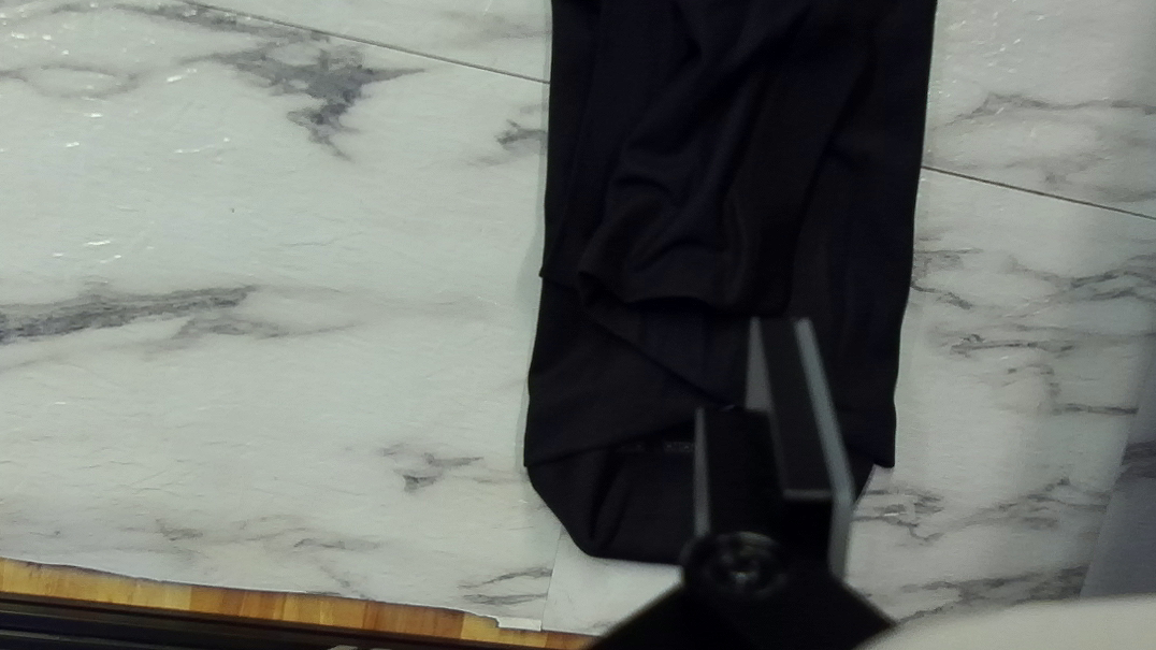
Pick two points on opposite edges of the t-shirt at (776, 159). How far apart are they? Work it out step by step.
True span ≈ 18.5 cm
Opposite edges: (548, 159), (921, 159)
Span in the image = 921 - 548 = 373 px
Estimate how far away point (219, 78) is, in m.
0.505
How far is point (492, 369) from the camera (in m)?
0.560
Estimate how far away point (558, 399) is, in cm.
55.7
